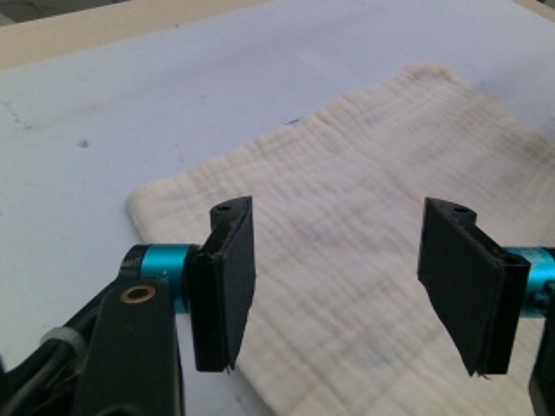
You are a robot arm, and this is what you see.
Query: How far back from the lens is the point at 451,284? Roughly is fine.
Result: 8 cm
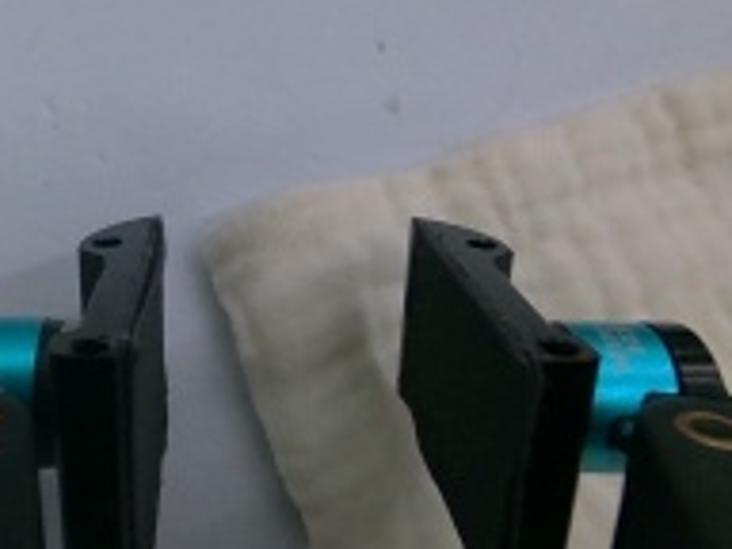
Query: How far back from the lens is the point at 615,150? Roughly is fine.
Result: 15 cm
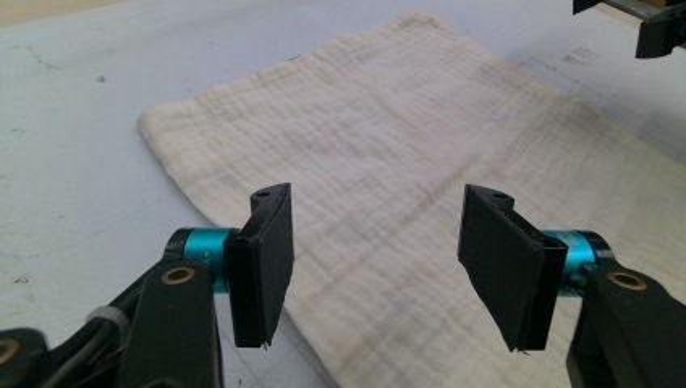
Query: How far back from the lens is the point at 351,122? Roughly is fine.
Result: 24 cm
